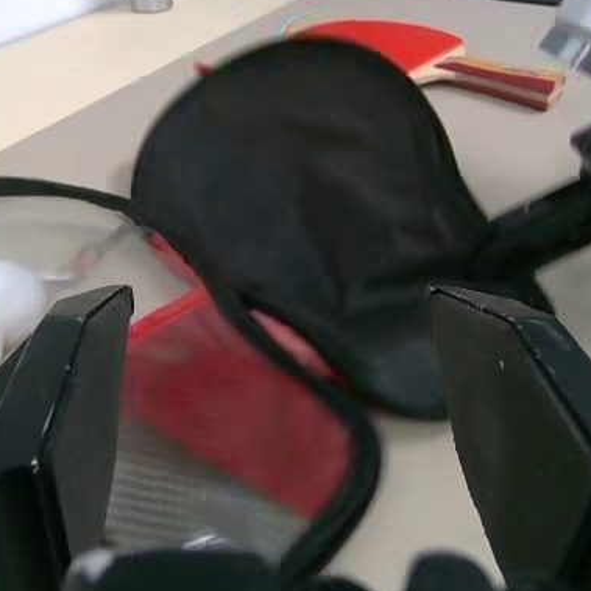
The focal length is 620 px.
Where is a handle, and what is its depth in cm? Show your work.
Position in the image: (534, 88)
Opposite edges: (451, 73), (560, 93)
Size in pixels = √((560 − 451)² + (93 − 73)²) = 111 px
Real size ≈ 8.9 cm
Distance from the camera = focal length × real size ÷ size in pixels = 620 × 8.9 ÷ 111 = 49.7 cm
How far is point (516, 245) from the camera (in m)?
0.283
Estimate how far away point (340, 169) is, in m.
0.353
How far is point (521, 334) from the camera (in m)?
0.076
